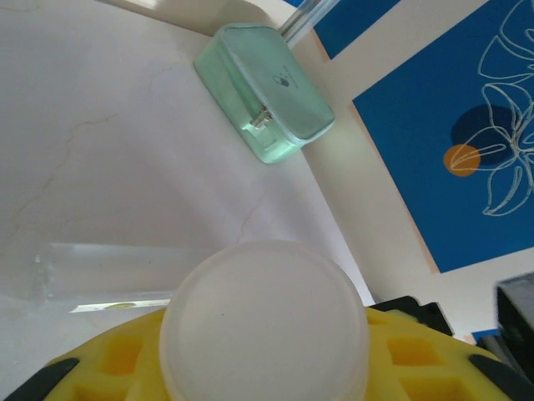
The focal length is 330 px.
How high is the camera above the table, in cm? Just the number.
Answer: 36.7
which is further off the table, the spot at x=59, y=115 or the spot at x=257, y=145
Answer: spot at x=257, y=145
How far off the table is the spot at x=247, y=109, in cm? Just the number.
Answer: 5.6
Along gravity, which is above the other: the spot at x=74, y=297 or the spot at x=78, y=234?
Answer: spot at x=74, y=297
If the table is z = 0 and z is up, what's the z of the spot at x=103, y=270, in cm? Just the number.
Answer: 5.2
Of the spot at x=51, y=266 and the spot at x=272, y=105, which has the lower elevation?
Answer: spot at x=51, y=266
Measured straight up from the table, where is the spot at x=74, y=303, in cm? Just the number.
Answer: 4.6
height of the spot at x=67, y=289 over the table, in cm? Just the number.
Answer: 5.2
